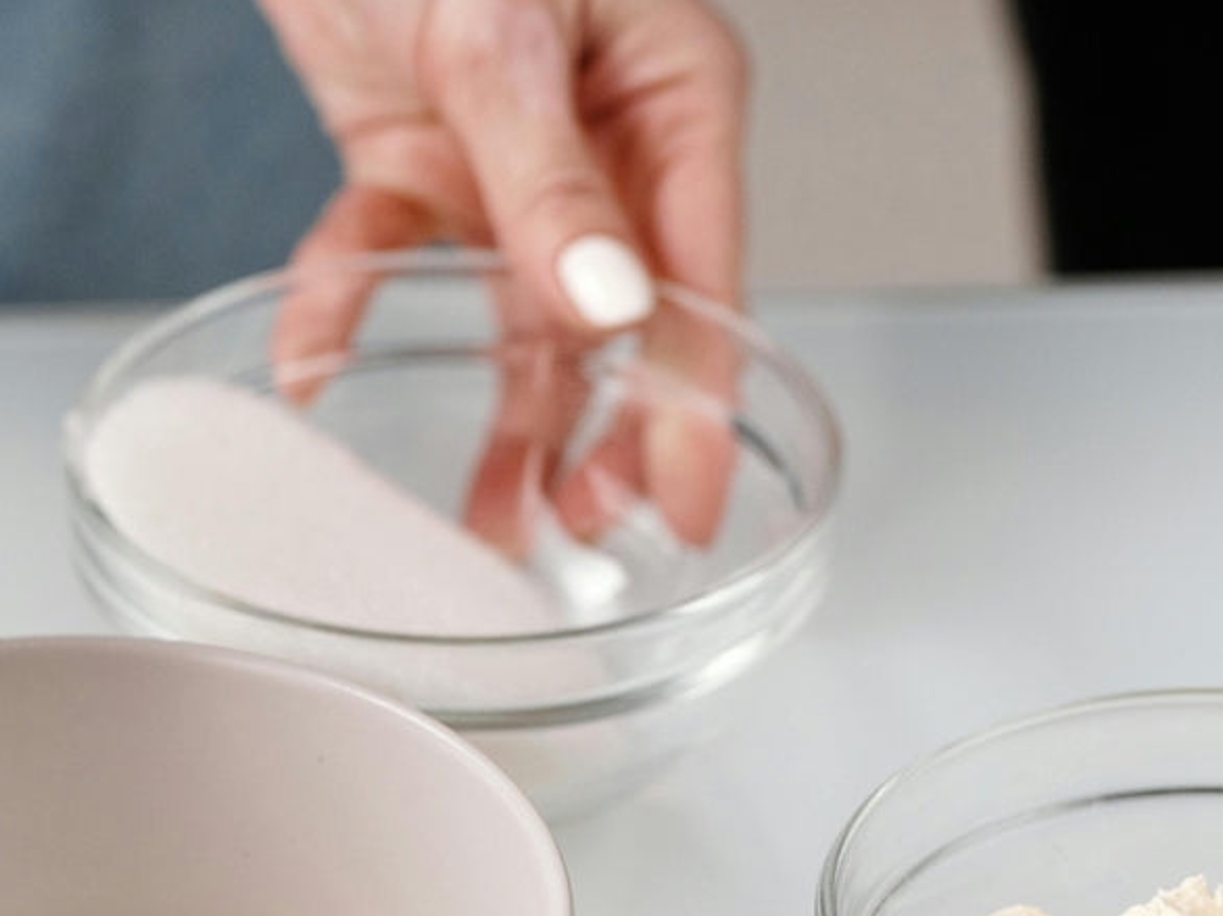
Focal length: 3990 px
Q: Say the depth of the clear glass bowl at pixel column 529, row 464. Tell me briefly.
A: Looks like 78.7cm.
Q: Is the separation between the white ceramic bowl at pixel column 72, row 858 and the camera under 30cm?
A: No.
Q: From the camera's point of view, is point column 616, row 449 or point column 539, row 670 farther away? Tell me briefly.
A: The farther one is point column 616, row 449.
